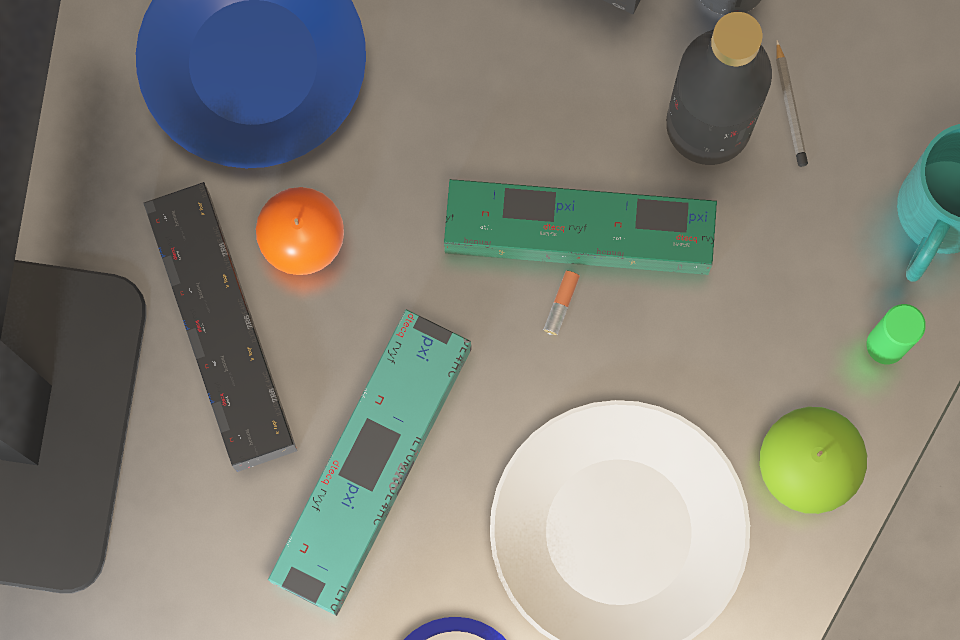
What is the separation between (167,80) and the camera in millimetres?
1931

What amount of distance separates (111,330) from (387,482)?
220 mm

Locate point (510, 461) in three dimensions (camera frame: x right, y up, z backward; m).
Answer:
(0.020, -0.095, -1.876)

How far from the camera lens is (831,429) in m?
1.840

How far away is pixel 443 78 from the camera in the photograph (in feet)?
6.375

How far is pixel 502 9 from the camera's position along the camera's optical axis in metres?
1.951

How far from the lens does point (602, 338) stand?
6.277 ft

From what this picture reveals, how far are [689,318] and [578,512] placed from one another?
0.506ft

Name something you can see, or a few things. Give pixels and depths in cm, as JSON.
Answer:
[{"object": "box", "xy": [580, 227], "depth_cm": 188.5}, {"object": "battery", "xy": [561, 302], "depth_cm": 190.7}]

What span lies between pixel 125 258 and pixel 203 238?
0.229 ft

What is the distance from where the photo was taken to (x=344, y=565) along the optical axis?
1850 millimetres

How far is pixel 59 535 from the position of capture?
1883 millimetres

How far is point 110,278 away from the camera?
75.26 inches

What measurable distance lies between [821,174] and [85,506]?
0.552 meters

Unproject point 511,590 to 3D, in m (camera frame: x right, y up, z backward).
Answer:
(0.021, -0.180, -1.862)
